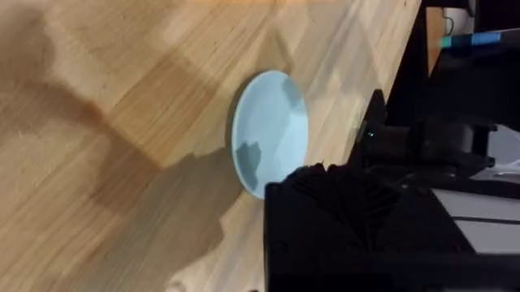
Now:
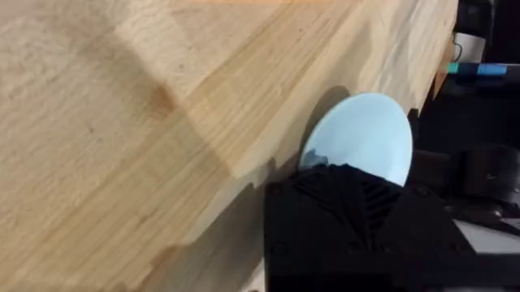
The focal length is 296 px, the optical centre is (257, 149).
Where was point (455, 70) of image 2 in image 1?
[449, 44]
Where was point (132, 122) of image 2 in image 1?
[69, 129]
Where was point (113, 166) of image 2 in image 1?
[60, 161]
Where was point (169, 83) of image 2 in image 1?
[95, 101]
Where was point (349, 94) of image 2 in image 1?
hidden
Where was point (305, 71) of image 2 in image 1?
[229, 74]
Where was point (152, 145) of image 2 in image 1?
[89, 144]
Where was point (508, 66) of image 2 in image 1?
[503, 33]
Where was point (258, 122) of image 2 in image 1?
[186, 119]
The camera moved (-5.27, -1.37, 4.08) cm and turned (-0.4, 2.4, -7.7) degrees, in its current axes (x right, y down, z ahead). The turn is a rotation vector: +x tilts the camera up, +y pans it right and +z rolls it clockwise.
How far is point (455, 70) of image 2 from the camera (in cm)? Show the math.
Same point in image 1: (449, 44)
Lens distortion: small
With the camera's turn undone = (449, 44) rotated by (0.4, -2.4, 7.7) degrees = (444, 70)
Disparity in x = 444 - 455 = -11 px
Pixels from centre = 444 - 257 = 187 px
Depth = (focal length * move right - pixels from centre * move ahead) / disparity = (296 * (-5.27) - 187 * 4.08) / (-11) = (-1559.92 - 762.96) / (-11) = -2322.88 / (-11) = 211.2 cm
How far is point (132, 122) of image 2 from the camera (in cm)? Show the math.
Same point in image 1: (69, 129)
Lens distortion: small
With the camera's turn undone = (69, 129) rotated by (0.4, -2.4, 7.7) degrees = (56, 100)
Disparity in x = 56 - 132 = -76 px
Pixels from centre = 56 - 257 = -201 px
Depth = (focal length * move right - pixels from centre * move ahead) / disparity = (296 * (-5.27) - (-201) * 4.08) / (-76) = (-1559.92 - (-820.08)) / (-76) = -739.84 / (-76) = 9.7 cm
